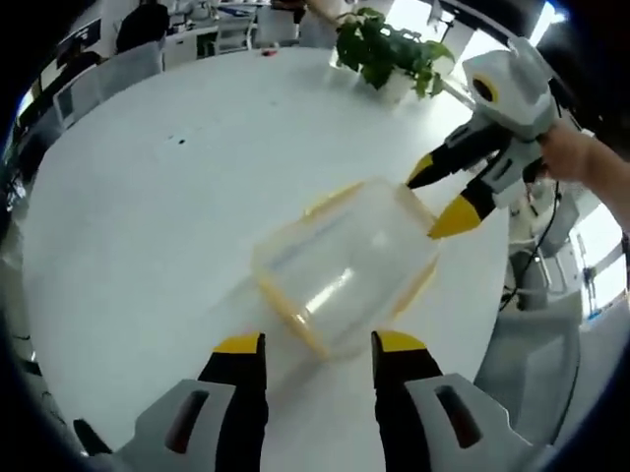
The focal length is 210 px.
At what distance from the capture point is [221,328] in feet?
0.555

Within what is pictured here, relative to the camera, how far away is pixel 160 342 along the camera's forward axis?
142 millimetres

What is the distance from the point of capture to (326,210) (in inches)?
10.34

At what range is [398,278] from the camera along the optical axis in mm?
242

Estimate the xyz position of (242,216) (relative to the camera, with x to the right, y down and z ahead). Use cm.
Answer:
(-9.0, -2.3, 23.0)

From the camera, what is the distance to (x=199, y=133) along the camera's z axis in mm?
282

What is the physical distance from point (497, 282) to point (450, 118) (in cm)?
77.9

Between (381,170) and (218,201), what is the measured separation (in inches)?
10.22

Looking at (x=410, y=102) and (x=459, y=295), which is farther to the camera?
(x=410, y=102)

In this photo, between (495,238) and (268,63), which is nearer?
(495,238)

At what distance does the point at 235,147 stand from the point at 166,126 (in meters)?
0.181

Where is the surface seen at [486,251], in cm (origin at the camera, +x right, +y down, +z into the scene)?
(33.1, 2.8, 31.9)

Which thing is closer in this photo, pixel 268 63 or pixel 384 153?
pixel 384 153

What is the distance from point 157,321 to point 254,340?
0.147 meters

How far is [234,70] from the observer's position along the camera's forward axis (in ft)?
1.486

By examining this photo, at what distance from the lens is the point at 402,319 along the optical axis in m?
0.217

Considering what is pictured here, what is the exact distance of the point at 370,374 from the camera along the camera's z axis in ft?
0.590

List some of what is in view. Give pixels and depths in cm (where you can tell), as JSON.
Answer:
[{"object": "clear plastic food container", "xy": [340, 265]}, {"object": "potted plant", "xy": [384, 50]}, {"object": "white round table", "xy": [148, 216], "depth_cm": 19.6}]
